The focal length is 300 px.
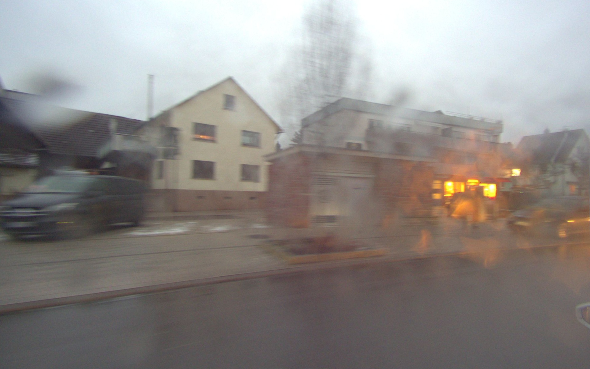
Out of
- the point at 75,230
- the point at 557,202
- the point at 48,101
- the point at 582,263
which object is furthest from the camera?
the point at 48,101

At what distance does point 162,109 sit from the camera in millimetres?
21336

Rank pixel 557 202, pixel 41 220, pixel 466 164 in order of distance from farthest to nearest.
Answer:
pixel 466 164
pixel 557 202
pixel 41 220

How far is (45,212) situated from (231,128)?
1678cm

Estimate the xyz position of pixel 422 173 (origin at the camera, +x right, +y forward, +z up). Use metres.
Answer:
(5.63, 13.60, 0.57)

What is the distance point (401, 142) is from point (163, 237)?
29.1m

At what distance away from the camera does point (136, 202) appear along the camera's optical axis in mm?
11946

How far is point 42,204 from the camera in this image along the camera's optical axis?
785 centimetres

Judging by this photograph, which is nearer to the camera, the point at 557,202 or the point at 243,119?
the point at 557,202

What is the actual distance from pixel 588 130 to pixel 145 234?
61.6ft

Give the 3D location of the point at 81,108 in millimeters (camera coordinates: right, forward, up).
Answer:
(-24108, 33756, 8384)

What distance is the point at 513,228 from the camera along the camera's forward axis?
11115mm

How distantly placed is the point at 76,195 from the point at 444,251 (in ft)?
33.5

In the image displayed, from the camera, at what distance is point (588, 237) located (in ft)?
34.3

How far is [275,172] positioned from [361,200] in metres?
4.00

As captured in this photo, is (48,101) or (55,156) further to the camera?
(48,101)

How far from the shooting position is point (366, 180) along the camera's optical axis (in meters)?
12.7

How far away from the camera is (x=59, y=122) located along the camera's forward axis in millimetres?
31195

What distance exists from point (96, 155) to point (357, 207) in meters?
30.6

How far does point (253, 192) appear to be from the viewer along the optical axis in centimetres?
2495

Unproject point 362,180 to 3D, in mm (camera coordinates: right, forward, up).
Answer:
(2700, 12581, 264)

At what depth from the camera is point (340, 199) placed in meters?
12.2

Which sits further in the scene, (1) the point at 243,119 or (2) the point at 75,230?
(1) the point at 243,119
